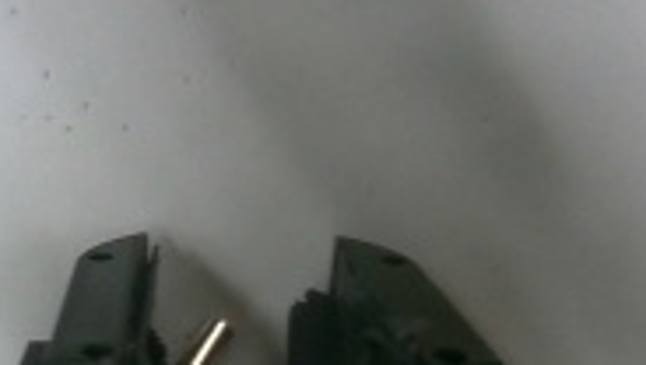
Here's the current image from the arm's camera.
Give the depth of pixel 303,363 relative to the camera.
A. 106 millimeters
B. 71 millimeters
A
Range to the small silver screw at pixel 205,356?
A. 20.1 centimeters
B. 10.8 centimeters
B
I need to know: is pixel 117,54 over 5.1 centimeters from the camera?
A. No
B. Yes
B
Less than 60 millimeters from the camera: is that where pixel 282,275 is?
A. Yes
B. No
B
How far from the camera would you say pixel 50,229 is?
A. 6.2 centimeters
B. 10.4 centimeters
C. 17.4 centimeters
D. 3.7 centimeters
B
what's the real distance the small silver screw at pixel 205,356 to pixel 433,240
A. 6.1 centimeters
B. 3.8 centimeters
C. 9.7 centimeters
B
